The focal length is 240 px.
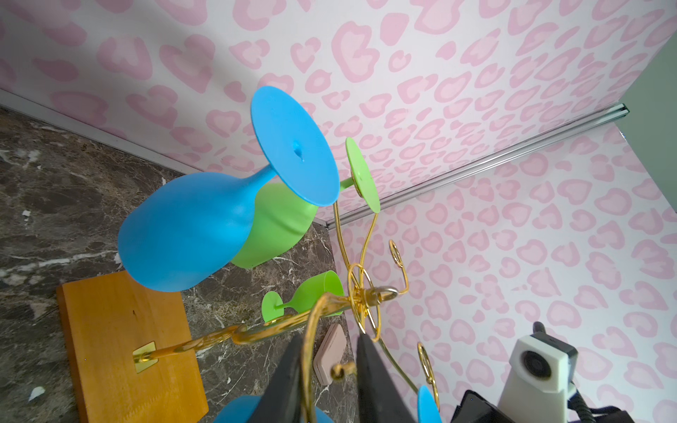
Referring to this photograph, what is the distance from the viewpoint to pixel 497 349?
0.705 metres

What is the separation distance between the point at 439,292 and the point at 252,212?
0.794 metres

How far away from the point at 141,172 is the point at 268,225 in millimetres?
289

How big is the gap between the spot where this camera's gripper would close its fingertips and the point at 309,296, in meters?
0.389

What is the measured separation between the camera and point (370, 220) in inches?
37.67

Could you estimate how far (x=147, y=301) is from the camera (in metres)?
0.317

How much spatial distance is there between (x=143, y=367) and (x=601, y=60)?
0.970 meters

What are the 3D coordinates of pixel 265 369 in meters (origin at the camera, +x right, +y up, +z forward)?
(-0.131, -0.298, 0.474)

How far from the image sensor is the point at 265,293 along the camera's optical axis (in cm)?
54.1

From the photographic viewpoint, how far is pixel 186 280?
19.4 cm

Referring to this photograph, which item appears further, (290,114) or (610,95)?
(610,95)

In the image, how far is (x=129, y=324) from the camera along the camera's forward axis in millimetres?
293

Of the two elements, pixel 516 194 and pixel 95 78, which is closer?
pixel 95 78

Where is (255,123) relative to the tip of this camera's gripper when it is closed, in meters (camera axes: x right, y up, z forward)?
(-0.038, 0.092, 0.024)

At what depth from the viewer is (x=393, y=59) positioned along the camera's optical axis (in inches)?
15.38

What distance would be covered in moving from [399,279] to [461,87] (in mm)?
605

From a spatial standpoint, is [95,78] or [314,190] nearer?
[314,190]

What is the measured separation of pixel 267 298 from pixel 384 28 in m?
0.522

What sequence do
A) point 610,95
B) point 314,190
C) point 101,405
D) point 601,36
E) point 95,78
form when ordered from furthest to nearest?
point 610,95
point 601,36
point 95,78
point 101,405
point 314,190

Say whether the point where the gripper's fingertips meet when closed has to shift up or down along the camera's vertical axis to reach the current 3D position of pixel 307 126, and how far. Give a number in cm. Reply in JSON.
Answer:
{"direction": "up", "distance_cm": 10.6}

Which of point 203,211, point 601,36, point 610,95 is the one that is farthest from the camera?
point 610,95

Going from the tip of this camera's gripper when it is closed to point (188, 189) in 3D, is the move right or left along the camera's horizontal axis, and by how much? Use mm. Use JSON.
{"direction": "left", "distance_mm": 103}

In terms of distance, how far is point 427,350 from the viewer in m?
0.784

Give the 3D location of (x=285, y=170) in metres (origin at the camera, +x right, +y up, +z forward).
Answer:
(-0.024, 0.020, 0.124)

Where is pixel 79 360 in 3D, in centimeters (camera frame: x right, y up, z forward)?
(-26.3, -14.7, 24.7)

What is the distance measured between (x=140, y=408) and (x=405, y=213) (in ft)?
2.710

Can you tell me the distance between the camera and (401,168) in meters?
0.732
